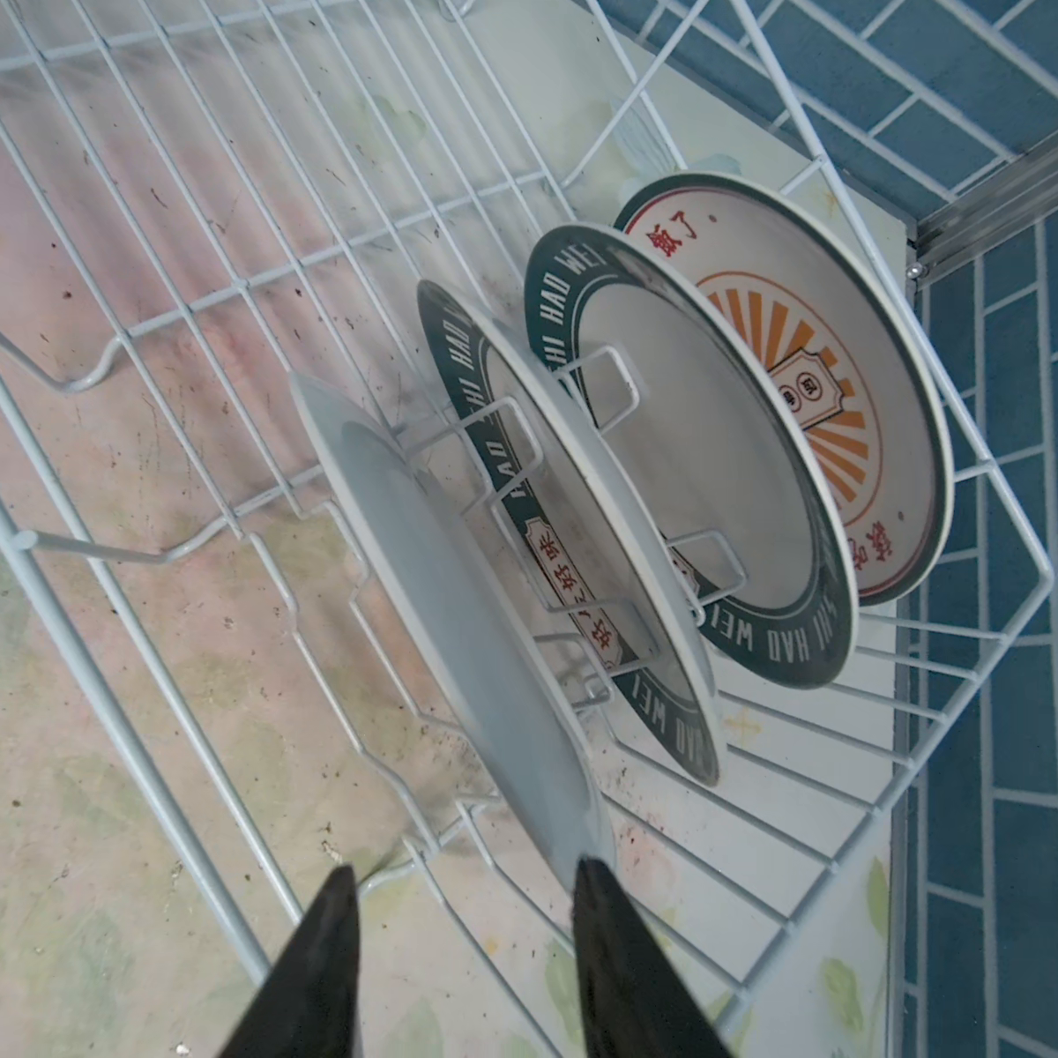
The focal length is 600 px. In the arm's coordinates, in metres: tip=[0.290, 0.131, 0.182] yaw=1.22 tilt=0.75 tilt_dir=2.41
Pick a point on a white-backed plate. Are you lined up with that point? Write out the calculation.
White-backed plate: at (808, 306)
Going straight down, the gripper lands at: (323, 771)
Gap right in the image ≈ 0.129 m
Gap up in the image ≈ 0.142 m
Image right, in the arm's axes = (cos(yaw), sin(yaw)) = (cos(1.22), sin(1.22)) = (0.344, 0.939)
Image up, in the arm's axes = (-sin(yaw), cos(yaw)) = (-0.939, 0.344)
Move = gap right × image right + gap up × image up = 0.129 × (0.344, 0.939) + 0.142 × (-0.939, 0.344) = (-0.089, 0.170) m
New position = tip + move = (0.290, 0.131) + (-0.089, 0.170) = (0.201, 0.301) m
Length of the move = √((-0.089)² + 0.170²) = 0.192 m
Lined up (within 0.02 m)? 0.192 ≥ 0.02, so no
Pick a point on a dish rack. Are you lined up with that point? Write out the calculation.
Dish rack: at (443, 130)
Going straight down, the gripper lands at: (323, 771)
Gap right in the image ≈ 0.051 m
Gap up in the image ≈ 0.316 m
Image right, in the arm's axes = (cos(yaw), sin(yaw)) = (cos(1.22), sin(1.22)) = (0.344, 0.939)
Image up, in the arm's axes = (-sin(yaw), cos(yaw)) = (-0.939, 0.344)
Move = gap right × image right + gap up × image up = 0.051 × (0.344, 0.939) + 0.316 × (-0.939, 0.344) = (-0.279, 0.157) m
New position = tip + move = (0.290, 0.131) + (-0.279, 0.157) = (0.011, 0.288) m
Length of the move = √((-0.279)² + 0.157²) = 0.320 m
Lined up (within 0.02 m)? 0.320 ≥ 0.02, so no
